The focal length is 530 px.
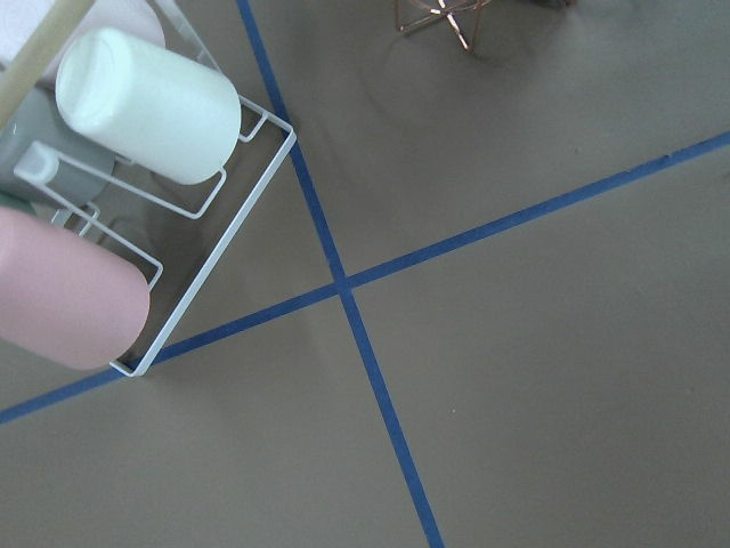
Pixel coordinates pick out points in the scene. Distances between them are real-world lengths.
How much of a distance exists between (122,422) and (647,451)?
0.383m

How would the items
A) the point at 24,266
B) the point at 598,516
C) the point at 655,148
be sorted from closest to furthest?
the point at 24,266 → the point at 598,516 → the point at 655,148

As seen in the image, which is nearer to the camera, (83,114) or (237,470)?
(83,114)

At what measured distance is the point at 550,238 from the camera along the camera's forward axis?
0.400 m

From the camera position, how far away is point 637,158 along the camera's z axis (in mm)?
405

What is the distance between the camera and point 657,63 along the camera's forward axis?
41.6cm

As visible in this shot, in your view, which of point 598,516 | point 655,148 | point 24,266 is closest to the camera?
point 24,266

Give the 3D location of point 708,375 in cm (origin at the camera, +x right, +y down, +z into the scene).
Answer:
(24.3, 6.9, 37.5)

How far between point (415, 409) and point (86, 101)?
0.285m

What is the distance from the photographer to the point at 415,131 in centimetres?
42.3

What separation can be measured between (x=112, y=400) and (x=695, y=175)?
475 millimetres

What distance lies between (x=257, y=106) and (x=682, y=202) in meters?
0.338

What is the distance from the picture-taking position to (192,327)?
41.1 centimetres

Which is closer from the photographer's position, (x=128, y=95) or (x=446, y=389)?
(x=128, y=95)

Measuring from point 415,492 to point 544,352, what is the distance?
0.450ft

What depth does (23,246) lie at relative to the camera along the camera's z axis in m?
0.271

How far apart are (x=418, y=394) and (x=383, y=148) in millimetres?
193

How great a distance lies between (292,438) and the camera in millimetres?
391

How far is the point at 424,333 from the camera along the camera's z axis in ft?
1.299

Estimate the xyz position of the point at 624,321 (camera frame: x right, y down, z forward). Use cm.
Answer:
(18.8, 3.2, 38.6)

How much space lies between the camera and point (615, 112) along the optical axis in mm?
412

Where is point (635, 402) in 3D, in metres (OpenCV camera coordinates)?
(0.192, 0.089, 0.376)

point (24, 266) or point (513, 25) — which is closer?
point (24, 266)
